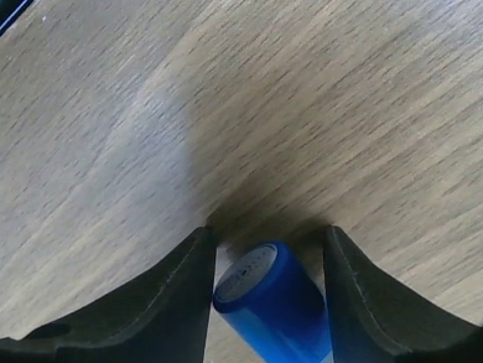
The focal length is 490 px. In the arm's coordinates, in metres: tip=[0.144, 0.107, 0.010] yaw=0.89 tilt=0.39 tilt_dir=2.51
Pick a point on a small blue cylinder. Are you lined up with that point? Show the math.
Small blue cylinder: at (265, 296)
Spot straight below the gripper: (267, 236)
Error right in the image: about 0.000 m
Error up in the image: about -0.004 m
Image right, in the arm's axes = (cos(yaw), sin(yaw)) = (cos(0.89), sin(0.89)) = (0.629, 0.777)
Image up, in the arm's axes = (-sin(yaw), cos(yaw)) = (-0.777, 0.629)
Move = error right * image right + error up * image up = 0.000 * (0.629, 0.777) + (-0.004) * (-0.777, 0.629) = (0.003, -0.003) m
Target = tip + move = (0.144, 0.107) + (0.003, -0.003) = (0.147, 0.104) m
Distance to move = sqrt(0.003^2 + (-0.003)^2) = 0.004 m
Lined up (within 0.02 m)? 0.004 < 0.02, so yes
